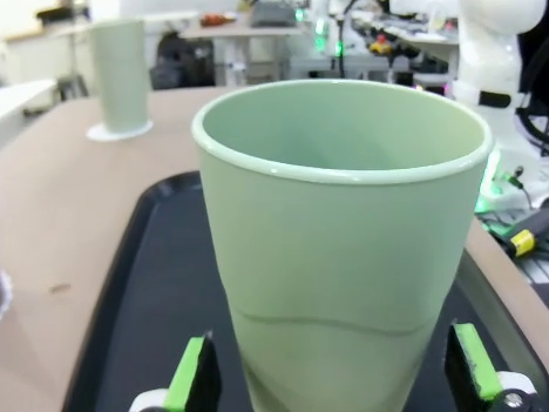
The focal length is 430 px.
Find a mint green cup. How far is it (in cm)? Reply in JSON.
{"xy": [343, 183], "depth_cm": 8.0}
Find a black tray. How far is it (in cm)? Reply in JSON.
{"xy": [163, 297], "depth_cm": 27.9}
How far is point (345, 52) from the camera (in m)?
1.876
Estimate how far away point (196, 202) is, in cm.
39.5
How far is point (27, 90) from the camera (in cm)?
89.6
